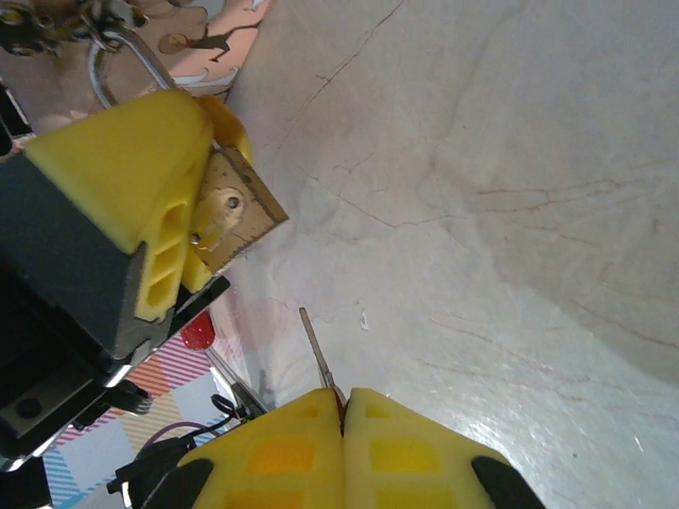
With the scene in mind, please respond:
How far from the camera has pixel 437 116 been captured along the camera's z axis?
3.94 inches

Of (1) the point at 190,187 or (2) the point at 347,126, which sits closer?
(1) the point at 190,187

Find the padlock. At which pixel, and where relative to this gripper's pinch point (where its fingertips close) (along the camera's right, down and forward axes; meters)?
(236, 212), offset (-0.028, -0.047, 0.019)

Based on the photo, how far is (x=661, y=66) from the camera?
61 millimetres

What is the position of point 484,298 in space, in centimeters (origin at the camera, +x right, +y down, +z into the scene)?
(3.9, 1.1, 10.9)

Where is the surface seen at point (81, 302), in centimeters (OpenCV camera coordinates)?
(-6.6, 1.2, 10.8)

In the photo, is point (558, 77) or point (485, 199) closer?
point (558, 77)

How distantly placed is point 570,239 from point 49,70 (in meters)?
0.158

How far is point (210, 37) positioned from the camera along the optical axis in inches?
5.92

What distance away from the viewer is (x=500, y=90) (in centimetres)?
8.4

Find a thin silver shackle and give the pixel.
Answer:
(115, 55)

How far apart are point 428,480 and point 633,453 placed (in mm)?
59

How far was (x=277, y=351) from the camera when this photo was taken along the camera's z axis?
0.305 metres

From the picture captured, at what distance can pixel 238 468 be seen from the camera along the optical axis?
0.062m

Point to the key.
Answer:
(316, 348)

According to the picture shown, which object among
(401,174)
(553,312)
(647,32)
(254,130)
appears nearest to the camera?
(647,32)

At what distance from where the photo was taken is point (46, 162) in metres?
0.094

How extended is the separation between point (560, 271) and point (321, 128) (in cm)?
9.2

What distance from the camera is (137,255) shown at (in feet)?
0.323

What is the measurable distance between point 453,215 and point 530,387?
48mm
